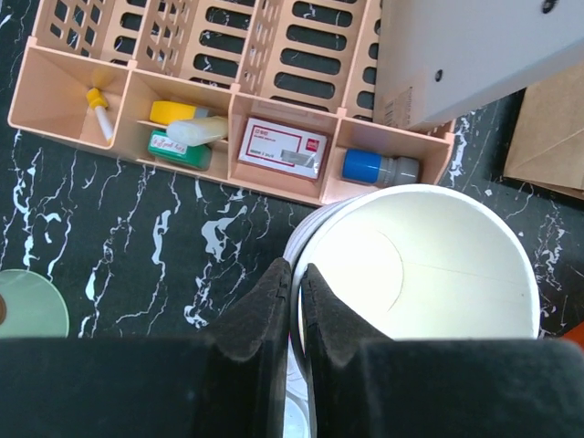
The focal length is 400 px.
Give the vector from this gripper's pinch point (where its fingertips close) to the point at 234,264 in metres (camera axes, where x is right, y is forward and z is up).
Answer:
(-0.056, 0.226, -0.024)

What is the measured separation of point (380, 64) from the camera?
360mm

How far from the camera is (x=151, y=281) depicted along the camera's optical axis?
0.379m

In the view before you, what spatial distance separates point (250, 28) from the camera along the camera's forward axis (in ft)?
0.960

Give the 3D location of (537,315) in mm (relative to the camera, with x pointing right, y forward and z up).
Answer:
(87, 136, -34)

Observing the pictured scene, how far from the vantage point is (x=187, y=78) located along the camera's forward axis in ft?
1.245

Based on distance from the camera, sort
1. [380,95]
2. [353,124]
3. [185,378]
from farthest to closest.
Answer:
[380,95] → [353,124] → [185,378]

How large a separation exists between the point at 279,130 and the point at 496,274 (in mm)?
227

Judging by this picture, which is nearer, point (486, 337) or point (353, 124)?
point (486, 337)

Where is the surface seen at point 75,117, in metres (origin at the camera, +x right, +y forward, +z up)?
(-0.200, 0.368, 0.094)

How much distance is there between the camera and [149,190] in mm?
383

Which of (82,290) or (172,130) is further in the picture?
(82,290)

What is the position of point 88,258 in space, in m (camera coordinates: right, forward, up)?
(-0.197, 0.384, -0.038)

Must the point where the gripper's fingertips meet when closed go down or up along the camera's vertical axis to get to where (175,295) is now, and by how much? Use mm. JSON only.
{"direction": "down", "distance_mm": 54}

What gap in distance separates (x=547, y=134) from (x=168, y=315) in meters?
0.376

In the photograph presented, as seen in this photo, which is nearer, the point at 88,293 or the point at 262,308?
the point at 262,308

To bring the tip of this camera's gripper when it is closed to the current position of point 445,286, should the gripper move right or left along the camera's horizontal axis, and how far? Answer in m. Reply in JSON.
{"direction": "right", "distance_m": 0.066}

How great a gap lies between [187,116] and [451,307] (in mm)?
251

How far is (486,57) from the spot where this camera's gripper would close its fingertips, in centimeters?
16.0

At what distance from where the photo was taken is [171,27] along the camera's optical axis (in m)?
0.340

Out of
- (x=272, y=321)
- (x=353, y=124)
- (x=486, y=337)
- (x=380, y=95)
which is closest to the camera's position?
(x=272, y=321)

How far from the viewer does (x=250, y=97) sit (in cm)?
28.9

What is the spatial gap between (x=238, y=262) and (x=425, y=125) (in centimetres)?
20.5

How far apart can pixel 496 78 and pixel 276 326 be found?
182 millimetres

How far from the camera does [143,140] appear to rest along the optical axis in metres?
0.337

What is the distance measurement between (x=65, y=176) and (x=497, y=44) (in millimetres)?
381

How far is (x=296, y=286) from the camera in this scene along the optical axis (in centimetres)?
13.0
